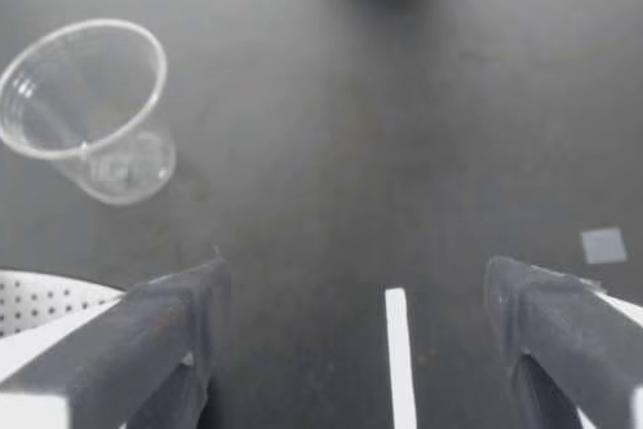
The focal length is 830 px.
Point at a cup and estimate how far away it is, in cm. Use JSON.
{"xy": [74, 101], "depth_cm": 46.0}
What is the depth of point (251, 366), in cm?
39.6
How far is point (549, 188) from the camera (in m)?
0.422
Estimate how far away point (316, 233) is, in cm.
42.9
